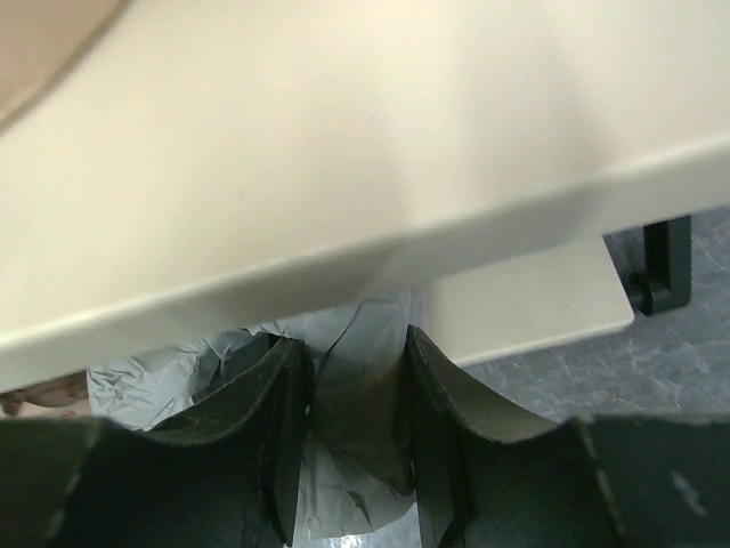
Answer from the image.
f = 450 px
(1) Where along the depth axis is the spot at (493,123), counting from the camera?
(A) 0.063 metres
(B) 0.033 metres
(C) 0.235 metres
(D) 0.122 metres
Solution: A
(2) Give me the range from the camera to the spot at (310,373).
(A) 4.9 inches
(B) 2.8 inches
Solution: A
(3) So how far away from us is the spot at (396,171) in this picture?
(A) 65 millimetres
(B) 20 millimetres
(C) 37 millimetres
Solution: A
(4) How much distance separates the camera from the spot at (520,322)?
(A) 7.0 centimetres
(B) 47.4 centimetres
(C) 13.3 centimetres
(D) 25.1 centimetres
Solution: D
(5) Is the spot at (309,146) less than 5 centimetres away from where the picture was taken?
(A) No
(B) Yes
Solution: A
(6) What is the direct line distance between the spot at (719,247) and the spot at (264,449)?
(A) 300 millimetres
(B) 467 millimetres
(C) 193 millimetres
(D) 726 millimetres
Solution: A
